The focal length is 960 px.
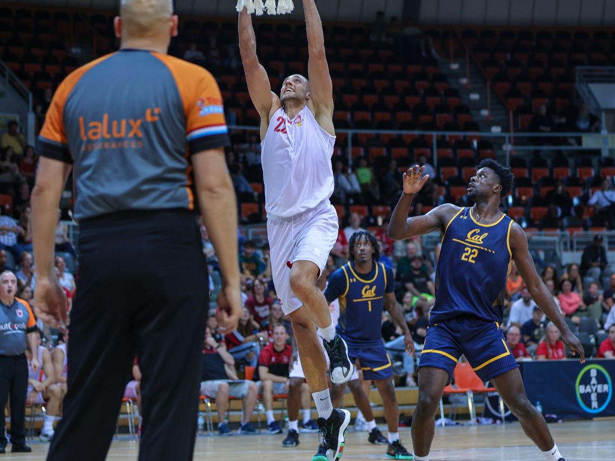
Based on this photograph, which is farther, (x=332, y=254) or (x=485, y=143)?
(x=485, y=143)

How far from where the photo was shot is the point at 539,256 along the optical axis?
20.4 metres

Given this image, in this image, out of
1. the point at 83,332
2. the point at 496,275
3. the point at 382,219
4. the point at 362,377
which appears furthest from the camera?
the point at 382,219

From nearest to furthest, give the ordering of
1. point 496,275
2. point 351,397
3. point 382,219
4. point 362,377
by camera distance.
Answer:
1. point 496,275
2. point 362,377
3. point 351,397
4. point 382,219

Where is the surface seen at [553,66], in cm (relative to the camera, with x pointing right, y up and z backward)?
(796, 530, -3110)

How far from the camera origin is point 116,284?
353 cm

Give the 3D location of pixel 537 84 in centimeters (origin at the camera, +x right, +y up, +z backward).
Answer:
(724, 459, -3019)

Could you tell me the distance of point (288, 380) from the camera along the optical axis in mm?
14733

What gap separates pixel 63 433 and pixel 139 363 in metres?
0.38

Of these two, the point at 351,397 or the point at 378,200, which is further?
the point at 378,200

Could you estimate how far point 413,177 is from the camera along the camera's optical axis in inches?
276

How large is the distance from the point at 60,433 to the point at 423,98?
2550 centimetres

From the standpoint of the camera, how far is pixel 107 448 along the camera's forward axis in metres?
3.67

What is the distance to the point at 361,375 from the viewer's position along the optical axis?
1206 cm

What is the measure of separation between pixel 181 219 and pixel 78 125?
1.82ft

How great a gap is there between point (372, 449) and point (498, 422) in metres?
5.50

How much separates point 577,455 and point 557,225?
44.7 ft

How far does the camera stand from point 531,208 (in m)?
23.6

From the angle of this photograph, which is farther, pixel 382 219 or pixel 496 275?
pixel 382 219

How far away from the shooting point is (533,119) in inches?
1087

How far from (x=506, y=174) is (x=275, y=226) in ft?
6.18

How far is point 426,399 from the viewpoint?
22.4 feet

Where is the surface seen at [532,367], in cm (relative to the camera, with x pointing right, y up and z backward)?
(368, -225, -1571)
